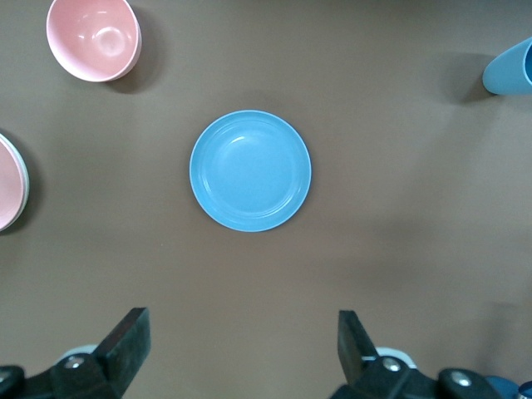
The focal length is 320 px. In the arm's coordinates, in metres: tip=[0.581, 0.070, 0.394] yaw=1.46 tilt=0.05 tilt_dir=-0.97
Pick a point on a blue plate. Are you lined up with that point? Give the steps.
Blue plate: pixel (250, 160)
Spot straight below the gripper: (268, 201)
Gap right in the image ≈ -0.029 m
Gap up in the image ≈ 0.071 m
Image right, in the arm's axes = (cos(yaw), sin(yaw)) = (cos(1.46), sin(1.46)) = (0.111, 0.994)
Image up, in the arm's axes = (-sin(yaw), cos(yaw)) = (-0.994, 0.111)
Move = gap right * image right + gap up * image up = -0.029 * (0.111, 0.994) + 0.071 * (-0.994, 0.111) = (-0.074, -0.021) m
New position = tip + move = (0.581, 0.070) + (-0.074, -0.021) = (0.507, 0.049) m
Distance to move = sqrt((-0.074)^2 + (-0.021)^2) = 0.077 m
Lined up (within 0.02 m)? 0.077 >= 0.02, so no
